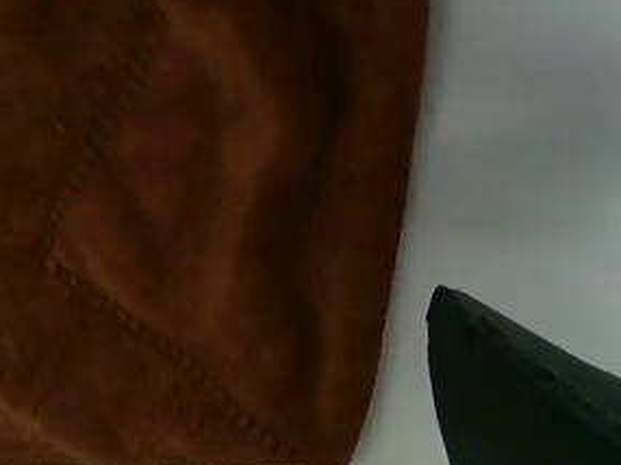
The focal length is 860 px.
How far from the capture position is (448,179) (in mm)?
207

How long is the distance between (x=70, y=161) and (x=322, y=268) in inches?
2.74

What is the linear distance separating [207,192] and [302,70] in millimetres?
38

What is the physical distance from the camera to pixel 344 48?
19.3cm

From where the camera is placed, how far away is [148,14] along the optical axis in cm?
19.6

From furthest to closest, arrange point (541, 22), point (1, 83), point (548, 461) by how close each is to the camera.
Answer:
point (1, 83) > point (541, 22) > point (548, 461)

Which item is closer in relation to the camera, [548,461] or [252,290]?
[548,461]

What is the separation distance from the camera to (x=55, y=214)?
0.221 m

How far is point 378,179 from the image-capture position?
20.7cm

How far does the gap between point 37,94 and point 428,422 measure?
133 mm

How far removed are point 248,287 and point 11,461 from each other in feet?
0.371

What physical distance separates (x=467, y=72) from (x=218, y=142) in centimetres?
5.9

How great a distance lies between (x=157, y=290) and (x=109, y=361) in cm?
3.2

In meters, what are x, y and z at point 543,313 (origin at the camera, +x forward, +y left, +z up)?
(0.213, -0.055, -0.019)

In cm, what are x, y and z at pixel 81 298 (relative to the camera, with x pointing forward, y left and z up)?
(23.1, 6.3, -1.8)

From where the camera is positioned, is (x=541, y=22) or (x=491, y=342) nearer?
(x=491, y=342)

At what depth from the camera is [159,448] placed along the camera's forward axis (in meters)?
0.247

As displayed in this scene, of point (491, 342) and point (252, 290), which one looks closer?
point (491, 342)

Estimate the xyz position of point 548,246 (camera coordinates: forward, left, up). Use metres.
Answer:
(0.207, -0.055, -0.003)

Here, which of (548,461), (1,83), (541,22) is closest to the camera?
(548,461)

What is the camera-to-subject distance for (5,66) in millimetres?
209

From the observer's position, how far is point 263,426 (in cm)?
23.7

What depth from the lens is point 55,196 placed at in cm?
21.9
